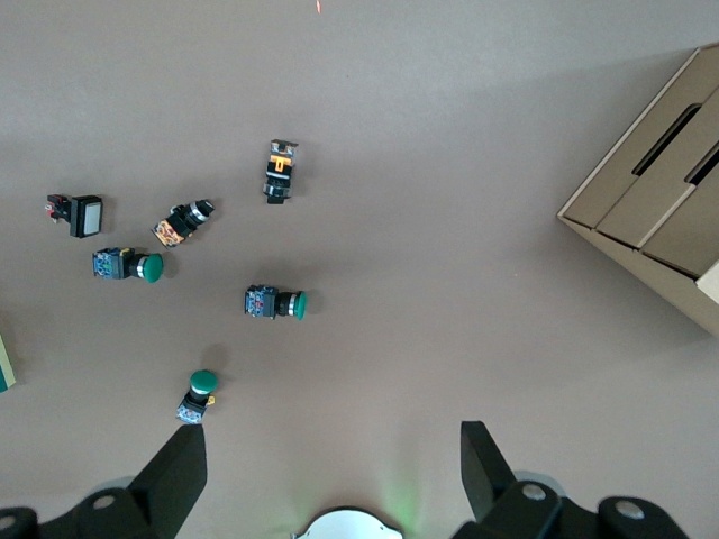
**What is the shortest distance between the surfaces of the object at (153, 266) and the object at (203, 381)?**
About 0.148 m

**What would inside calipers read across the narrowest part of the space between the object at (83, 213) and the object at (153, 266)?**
About 0.071 m

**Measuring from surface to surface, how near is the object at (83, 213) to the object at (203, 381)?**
About 0.229 m

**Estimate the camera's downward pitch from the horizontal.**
About 71 deg

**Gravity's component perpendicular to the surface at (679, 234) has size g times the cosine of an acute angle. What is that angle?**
About 89 deg

